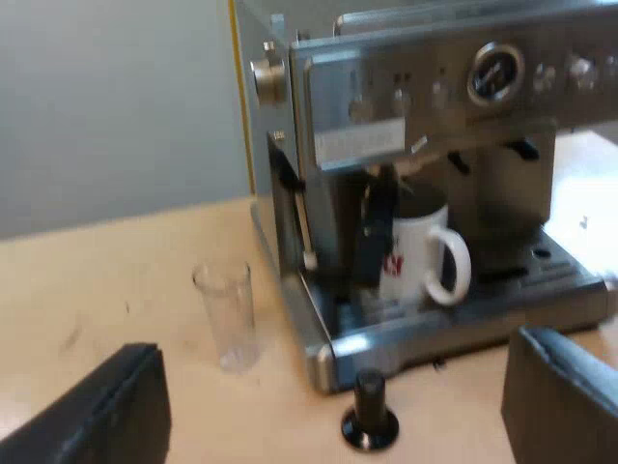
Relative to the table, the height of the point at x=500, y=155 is 6 in.
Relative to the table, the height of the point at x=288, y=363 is 0 in.
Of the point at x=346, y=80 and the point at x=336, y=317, the point at x=336, y=317 is lower.
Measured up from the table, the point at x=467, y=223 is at 3 in.
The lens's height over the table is 17 in.
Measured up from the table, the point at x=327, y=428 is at 0 in.
